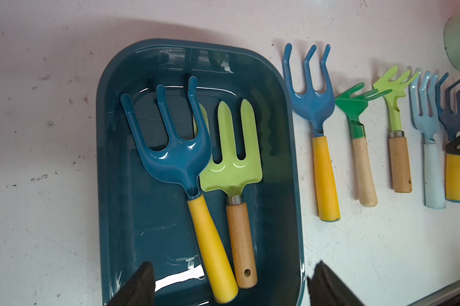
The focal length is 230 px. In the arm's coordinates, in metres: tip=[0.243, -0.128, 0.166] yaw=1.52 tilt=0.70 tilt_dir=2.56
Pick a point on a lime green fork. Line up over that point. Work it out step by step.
Lime green fork: pixel (234, 163)
Going straight down, the gripper lands at: (172, 216)
Offset right in the image ≈ 0.064 m
Offset up in the image ≈ 0.050 m
Image right, in the arm's axes = (cos(yaw), sin(yaw)) = (cos(1.52), sin(1.52)) = (0.051, 0.999)
Image up, in the arm's axes = (-sin(yaw), cos(yaw)) = (-0.999, 0.051)
Move = offset right · image right + offset up · image up = 0.064 · (0.051, 0.999) + 0.050 · (-0.999, 0.051) = (-0.047, 0.066) m
New position = tip + move = (0.243, -0.128) + (-0.047, 0.066) = (0.196, -0.062) m
Length of the move = √((-0.047)² + 0.066²) = 0.081 m
Lined up before the move (within 0.02 m)? 0.081 ≥ 0.02, so no
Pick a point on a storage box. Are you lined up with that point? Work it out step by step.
Storage box: pixel (146, 228)
Going straight down, the gripper lands at: (172, 216)
Offset right in the image ≈ -0.025 m
Offset up in the image ≈ -0.009 m
Image right, in the arm's axes = (cos(yaw), sin(yaw)) = (cos(1.52), sin(1.52)) = (0.051, 0.999)
Image up, in the arm's axes = (-sin(yaw), cos(yaw)) = (-0.999, 0.051)
Move = offset right · image right + offset up · image up = -0.025 · (0.051, 0.999) + (-0.009) · (-0.999, 0.051) = (0.008, -0.025) m
New position = tip + move = (0.243, -0.128) + (0.008, -0.025) = (0.251, -0.153) m
Length of the move = √(0.008² + (-0.025)²) = 0.026 m
Lined up (within 0.02 m)? 0.026 ≥ 0.02, so no
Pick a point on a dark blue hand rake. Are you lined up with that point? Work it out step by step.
Dark blue hand rake: pixel (172, 156)
Going straight down, the gripper lands at: (172, 216)
Offset right in the image ≈ -0.003 m
Offset up in the image ≈ 0.056 m
Image right, in the arm's axes = (cos(yaw), sin(yaw)) = (cos(1.52), sin(1.52)) = (0.051, 0.999)
Image up, in the arm's axes = (-sin(yaw), cos(yaw)) = (-0.999, 0.051)
Move = offset right · image right + offset up · image up = -0.003 · (0.051, 0.999) + 0.056 · (-0.999, 0.051) = (-0.056, 0.000) m
New position = tip + move = (0.243, -0.128) + (-0.056, 0.000) = (0.187, -0.128) m
Length of the move = √((-0.056)² + 0.000²) = 0.056 m
Lined up (within 0.02 m)? 0.056 ≥ 0.02, so no
